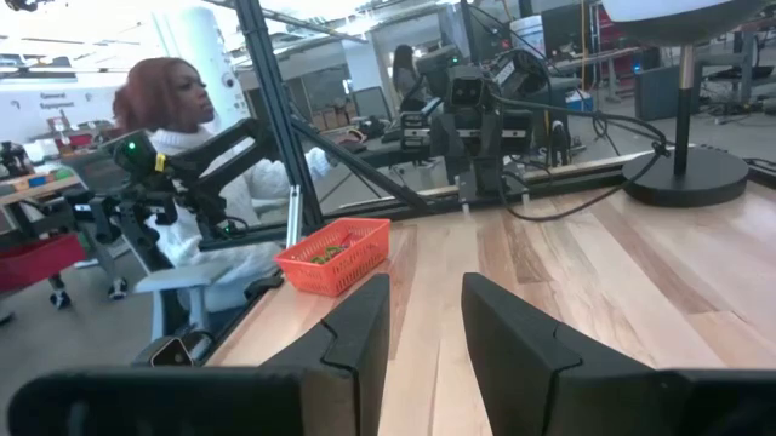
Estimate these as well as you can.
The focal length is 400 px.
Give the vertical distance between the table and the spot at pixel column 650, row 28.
0.242 meters
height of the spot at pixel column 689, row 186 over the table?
0.030 meters
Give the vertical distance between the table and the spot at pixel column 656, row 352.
0.000 meters
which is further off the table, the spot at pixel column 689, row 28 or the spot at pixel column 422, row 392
The spot at pixel column 689, row 28
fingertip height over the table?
0.194 meters
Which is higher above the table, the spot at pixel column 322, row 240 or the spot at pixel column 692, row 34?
The spot at pixel column 692, row 34
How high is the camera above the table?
0.248 meters
